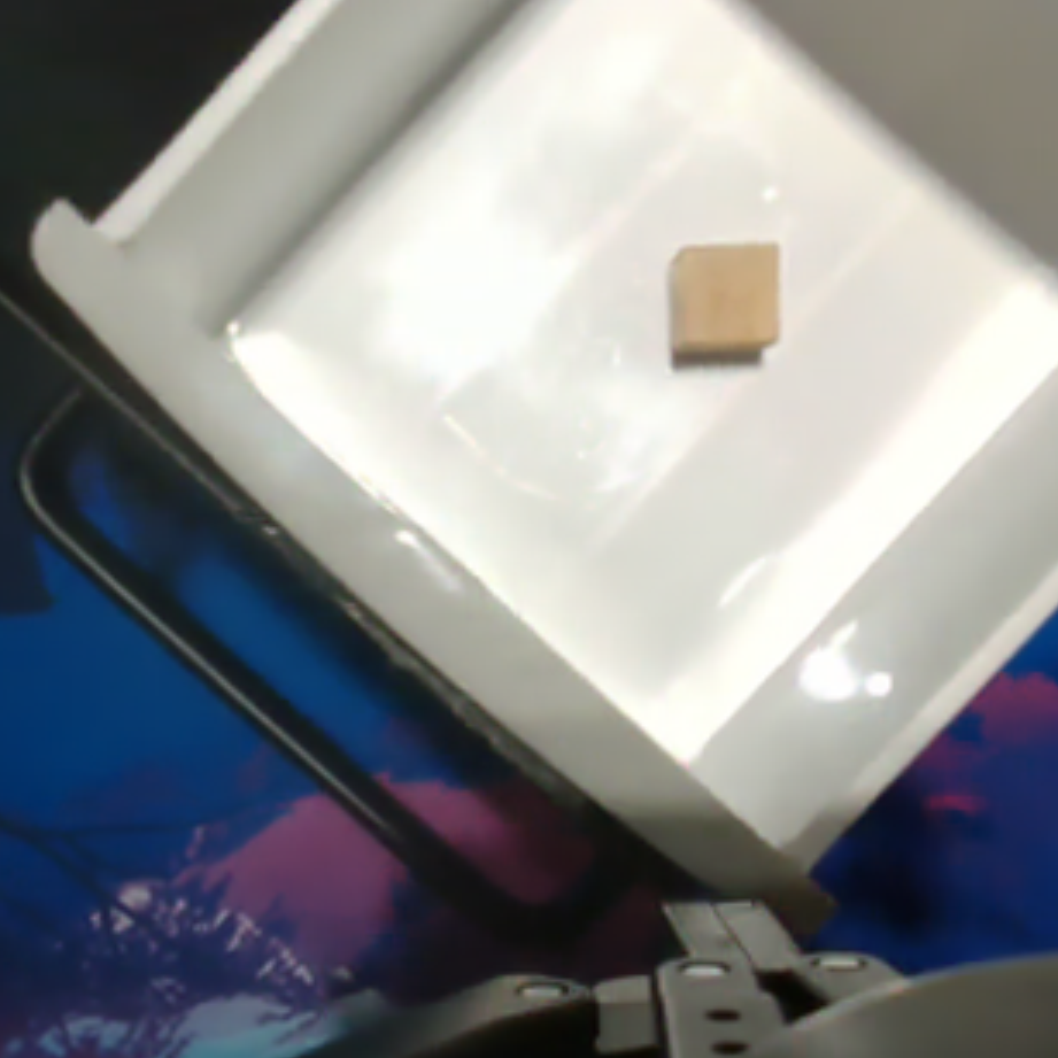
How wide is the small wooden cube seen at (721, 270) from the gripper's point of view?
2.1 cm
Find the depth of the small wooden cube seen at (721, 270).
31.2 cm
